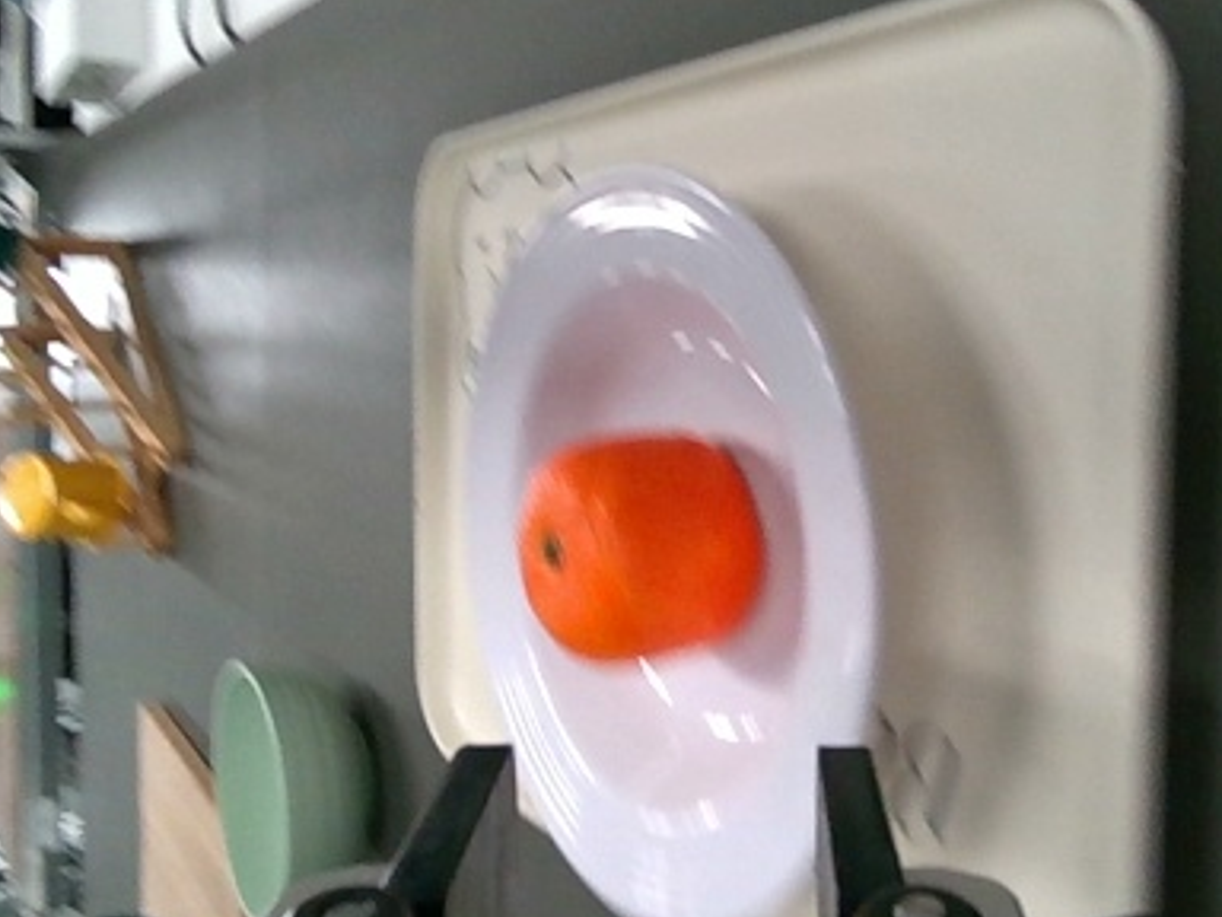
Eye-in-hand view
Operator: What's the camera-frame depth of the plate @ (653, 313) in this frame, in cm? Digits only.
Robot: 38.4
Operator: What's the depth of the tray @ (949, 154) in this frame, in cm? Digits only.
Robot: 30.3
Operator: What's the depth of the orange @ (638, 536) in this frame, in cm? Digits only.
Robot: 33.3
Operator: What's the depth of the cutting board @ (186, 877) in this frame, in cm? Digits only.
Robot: 95.0
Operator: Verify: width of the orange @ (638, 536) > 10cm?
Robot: No
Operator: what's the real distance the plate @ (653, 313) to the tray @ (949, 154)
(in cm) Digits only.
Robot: 11.7
